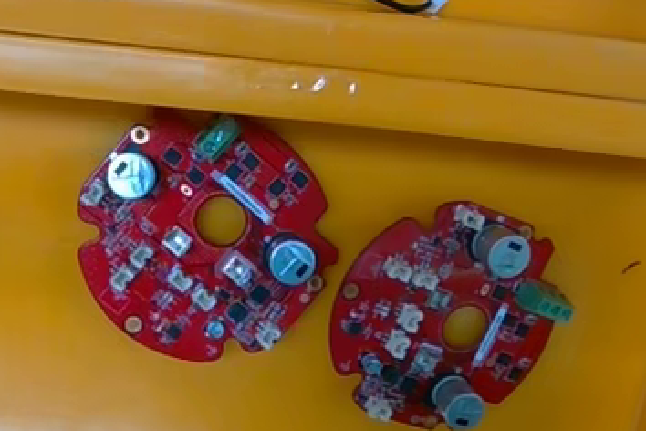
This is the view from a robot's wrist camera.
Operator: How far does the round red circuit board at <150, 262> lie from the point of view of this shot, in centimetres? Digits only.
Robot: 26.1
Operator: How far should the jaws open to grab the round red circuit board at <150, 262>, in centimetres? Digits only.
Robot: 9.1
